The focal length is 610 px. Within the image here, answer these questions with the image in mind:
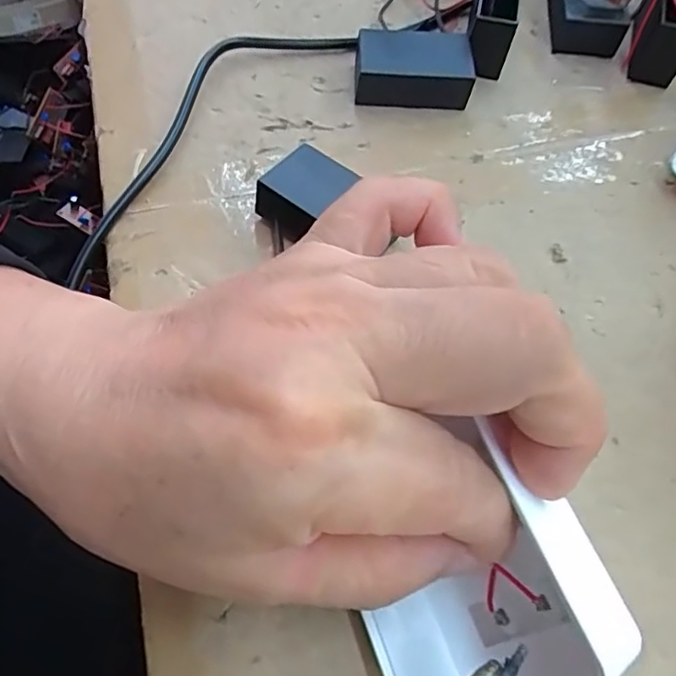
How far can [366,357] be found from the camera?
110 millimetres

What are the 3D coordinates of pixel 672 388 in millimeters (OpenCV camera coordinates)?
(109, 17, 213)

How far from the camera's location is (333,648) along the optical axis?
0.166m

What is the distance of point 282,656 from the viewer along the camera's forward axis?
164mm

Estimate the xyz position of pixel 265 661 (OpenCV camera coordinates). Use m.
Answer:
(-0.020, 0.086, 0.163)

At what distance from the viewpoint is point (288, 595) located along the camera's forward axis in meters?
0.130

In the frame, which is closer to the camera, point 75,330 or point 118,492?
point 118,492

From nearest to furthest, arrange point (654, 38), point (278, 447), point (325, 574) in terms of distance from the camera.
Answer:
point (278, 447)
point (325, 574)
point (654, 38)

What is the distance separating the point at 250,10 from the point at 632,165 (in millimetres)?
190

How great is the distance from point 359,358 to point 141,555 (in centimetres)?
6.0

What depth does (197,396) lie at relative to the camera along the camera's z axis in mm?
110

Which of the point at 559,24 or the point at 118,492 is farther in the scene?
the point at 559,24

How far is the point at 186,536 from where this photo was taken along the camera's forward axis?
0.112 m

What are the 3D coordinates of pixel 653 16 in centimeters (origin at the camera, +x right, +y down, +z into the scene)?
(13.8, -14.3, 27.9)

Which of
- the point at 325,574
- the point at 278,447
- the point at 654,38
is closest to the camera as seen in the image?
the point at 278,447

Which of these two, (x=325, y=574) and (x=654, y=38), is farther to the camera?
(x=654, y=38)

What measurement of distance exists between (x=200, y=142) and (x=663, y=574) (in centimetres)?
21.9

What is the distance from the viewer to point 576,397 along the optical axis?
11.6 cm

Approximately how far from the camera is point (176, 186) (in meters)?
0.234

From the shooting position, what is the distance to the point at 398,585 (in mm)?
137

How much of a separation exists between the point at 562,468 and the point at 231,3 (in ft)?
0.885

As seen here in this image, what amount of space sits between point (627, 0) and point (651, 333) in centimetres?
16.3

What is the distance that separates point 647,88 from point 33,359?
28.3 centimetres
